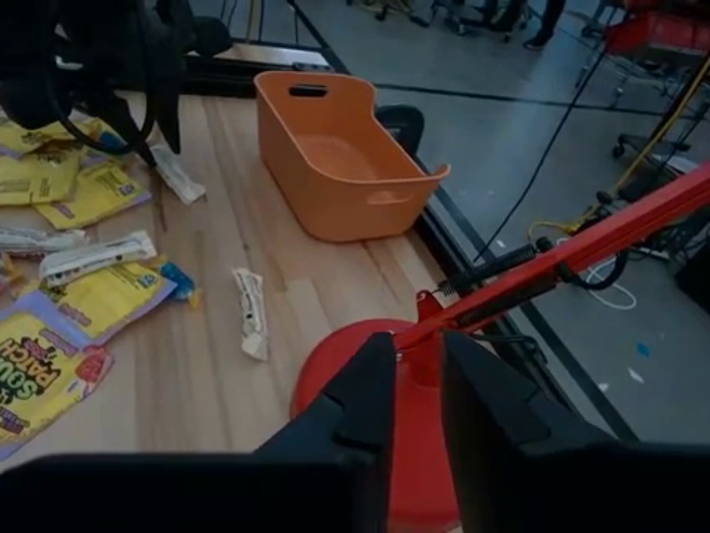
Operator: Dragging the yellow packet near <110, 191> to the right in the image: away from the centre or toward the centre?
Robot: Toward the centre
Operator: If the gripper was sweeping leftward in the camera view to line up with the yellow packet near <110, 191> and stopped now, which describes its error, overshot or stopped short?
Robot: Stopped short
